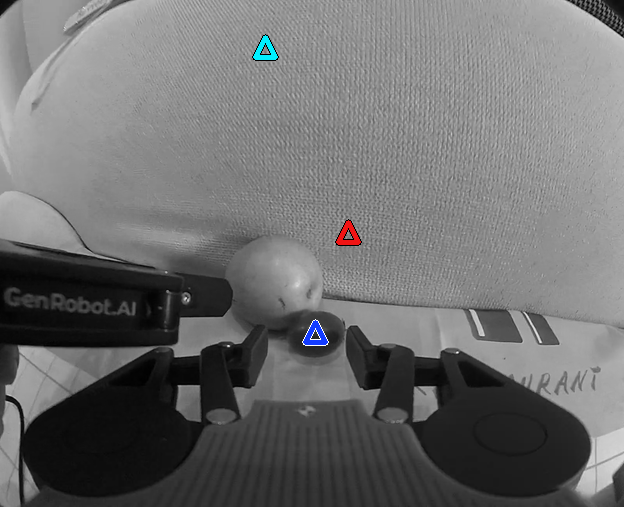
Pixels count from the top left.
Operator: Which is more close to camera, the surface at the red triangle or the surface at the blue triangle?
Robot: surface at the blue triangle
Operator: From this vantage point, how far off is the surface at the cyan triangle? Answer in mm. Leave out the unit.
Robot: 155
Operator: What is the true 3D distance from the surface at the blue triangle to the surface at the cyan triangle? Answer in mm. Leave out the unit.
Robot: 188
